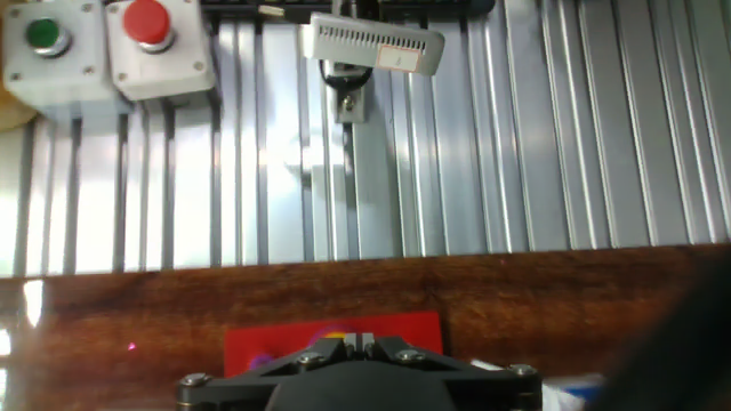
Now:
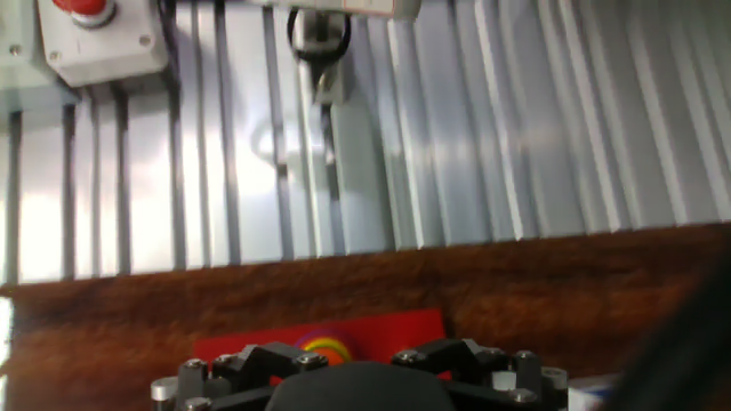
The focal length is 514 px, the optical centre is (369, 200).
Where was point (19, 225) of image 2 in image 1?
[78, 219]
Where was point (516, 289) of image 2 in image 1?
[505, 296]
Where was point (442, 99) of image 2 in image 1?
[451, 123]
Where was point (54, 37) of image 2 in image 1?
[120, 58]
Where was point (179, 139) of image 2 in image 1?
[219, 149]
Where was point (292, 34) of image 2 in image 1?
[323, 64]
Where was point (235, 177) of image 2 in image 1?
[266, 184]
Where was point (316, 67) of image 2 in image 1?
[342, 92]
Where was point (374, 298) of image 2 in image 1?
[381, 298]
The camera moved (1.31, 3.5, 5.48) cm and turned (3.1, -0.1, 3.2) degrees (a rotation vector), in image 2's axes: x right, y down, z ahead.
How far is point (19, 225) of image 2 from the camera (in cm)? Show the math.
Match in image 1: (78, 219)
Lens distortion: small
With the camera's turn undone = (78, 219) rotated by (-3.1, 0.1, -3.2) degrees = (80, 263)
Parallax in x = 80 - 19 = 61 px
Pixels from centre = 80 - 369 = -289 px
Depth = (focal length * move right - pixels from centre * move ahead) / parallax = (514 * 1.31 - (-289) * 5.48) / 61 = (673.34 - (-1583.72)) / 61 = 2257.06 / 61 = 37.0 cm
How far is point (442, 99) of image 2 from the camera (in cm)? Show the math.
Match in image 1: (451, 123)
Lens distortion: small
With the camera's turn undone = (451, 123) rotated by (-3.1, 0.1, -3.2) degrees = (448, 147)
Parallax in y = 147 - 99 = 48 px
Pixels from centre = 147 - 200 = -53 px
Depth = (focal length * move down - pixels from centre * move ahead) / parallax = (514 * 3.5 - (-53) * 5.48) / 48 = (1799 - (-290.44)) / 48 = 2089.44 / 48 = 43.5 cm
